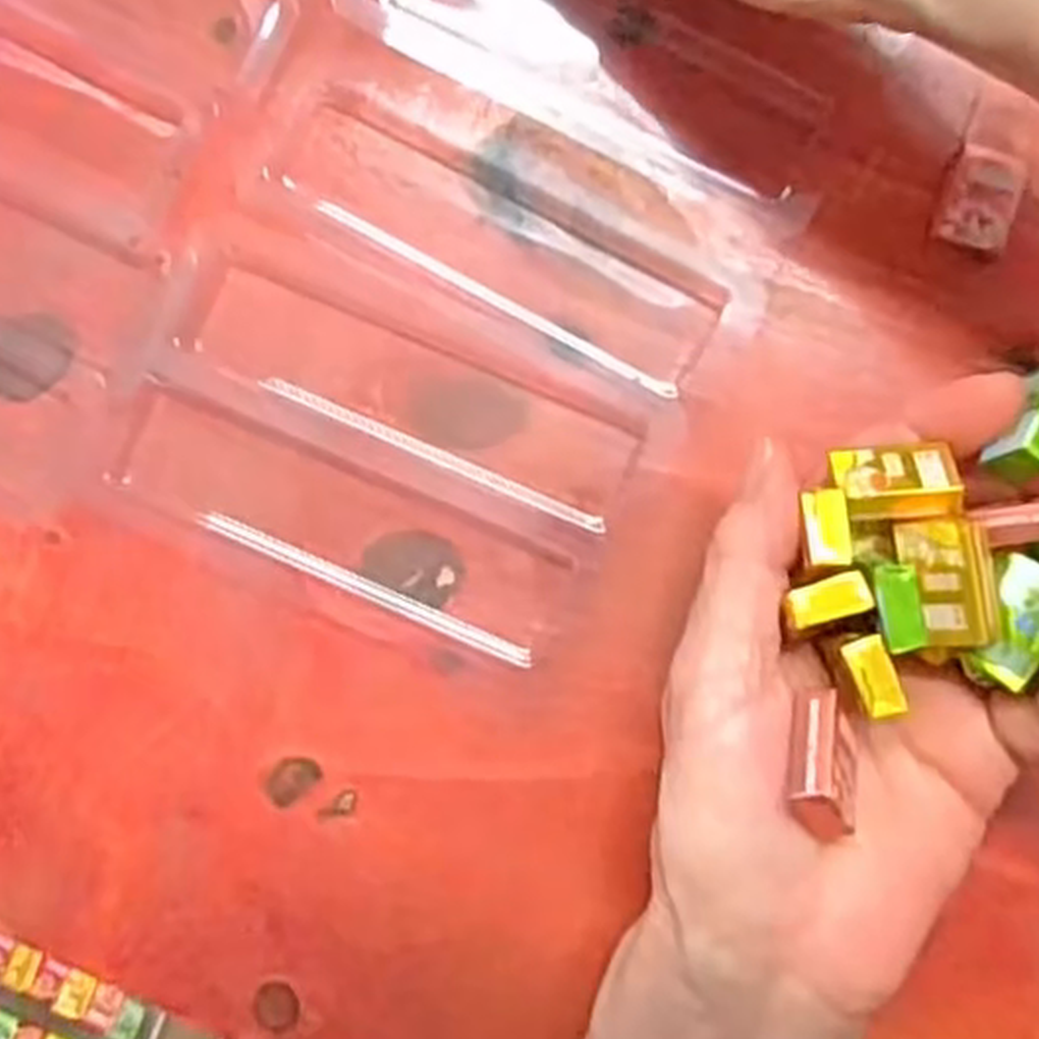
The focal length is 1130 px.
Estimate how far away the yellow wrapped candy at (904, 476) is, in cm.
24.1
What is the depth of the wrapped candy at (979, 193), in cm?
28.0
